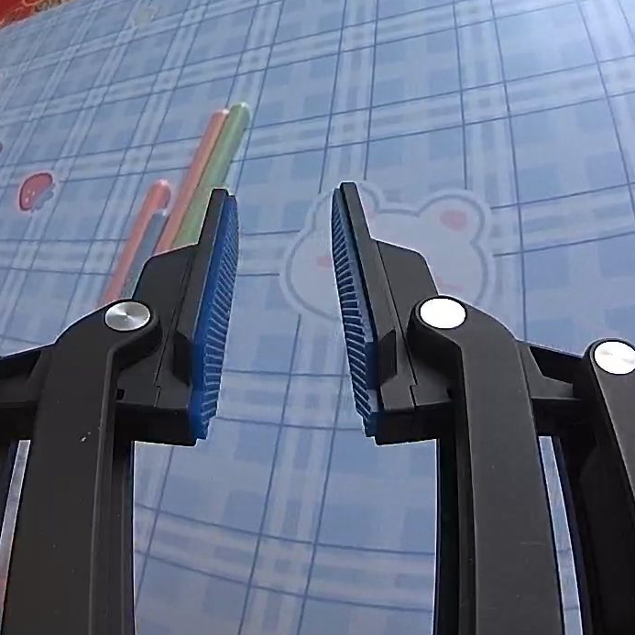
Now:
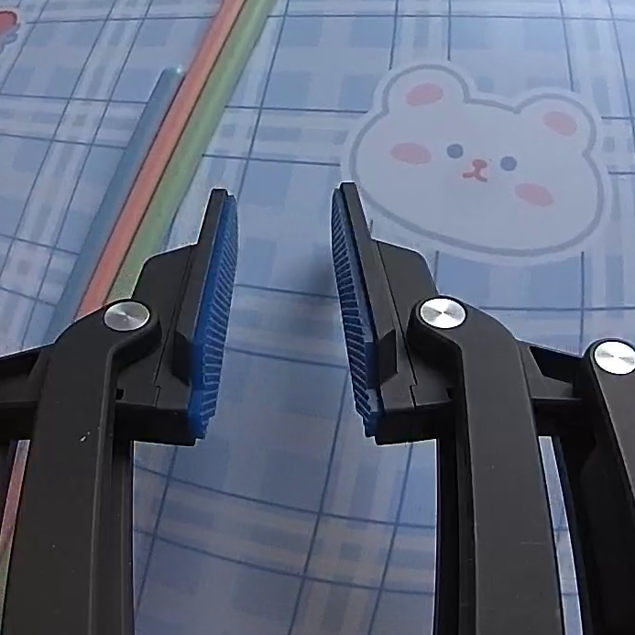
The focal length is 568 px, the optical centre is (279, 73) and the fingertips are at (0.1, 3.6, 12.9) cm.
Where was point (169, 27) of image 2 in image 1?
[161, 178]
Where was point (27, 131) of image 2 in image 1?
[62, 267]
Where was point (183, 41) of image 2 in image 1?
[170, 189]
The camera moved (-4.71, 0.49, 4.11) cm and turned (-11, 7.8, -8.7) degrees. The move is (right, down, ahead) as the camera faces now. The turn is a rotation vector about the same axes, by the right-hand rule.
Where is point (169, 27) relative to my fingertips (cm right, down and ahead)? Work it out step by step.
In image 1: (161, 178)
Lens distortion: small
With the camera's turn undone = (161, 178) rotated by (11, -7.8, 8.7) degrees = (73, 45)
Shift in x = 73 − 169 = -96 px
Pixels from centre = 73 − 279 = -206 px
Depth = (focal length × move right − pixels from centre × move ahead) ÷ shift = (568 × (-4.71) − (-206) × 4.11) ÷ (-96) = (-2675.28 − (-846.66)) ÷ (-96) = -1828.62 ÷ (-96) = 19.0 cm
Right of the camera = (x − centre x) × depth ÷ focal length = (169 − 279) × 19.0 ÷ 568 = -3.7 cm
Down from the camera = (y − centre y) × depth ÷ focal length = (27 − 73) × 19.0 ÷ 568 = -1.5 cm
From the fingertips = (right, down, depth) − fingertips = (-3.7, -1.5, 19.0) − (0.1, 3.6, 12.9) = (-3.8, -5.1, 6.1) cm
If I closed now, would that point be between the fingertips? no
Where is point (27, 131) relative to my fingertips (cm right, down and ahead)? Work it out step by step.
In image 1: (62, 267)
Lens distortion: too large to triangulate
Depth ≈ 17.5 cm
Right of the camera ≈ -8.4 cm
Down from the camera ≈ 1.9 cm
From the fingertips = (right, down, depth) − fingertips = (-8.4, 1.9, 17.5) − (0.1, 3.6, 12.9) = (-8.5, -1.7, 4.6) cm
If I closed now, would that point be between the fingertips? no
